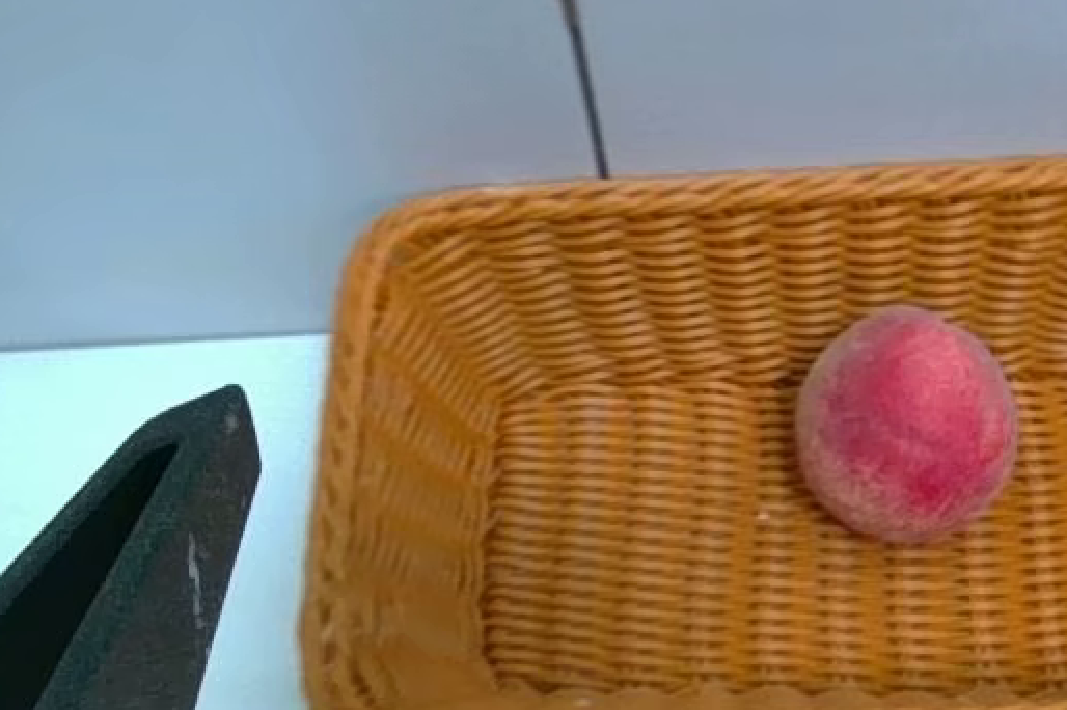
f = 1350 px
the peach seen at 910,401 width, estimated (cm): 7
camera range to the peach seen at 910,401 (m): 0.42
